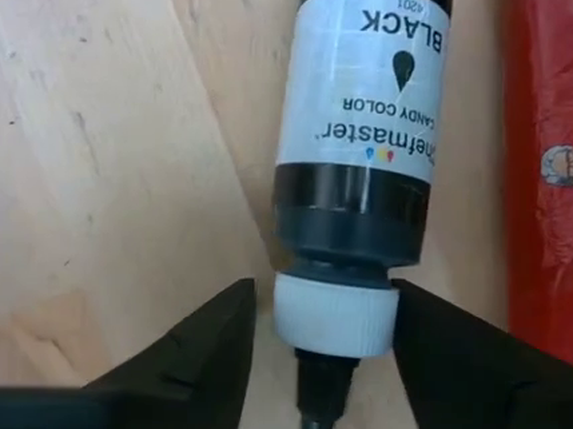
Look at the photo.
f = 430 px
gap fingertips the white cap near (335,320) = 1 in
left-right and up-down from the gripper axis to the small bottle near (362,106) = 0 in right; 2 in up
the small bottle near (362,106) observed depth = 3 in
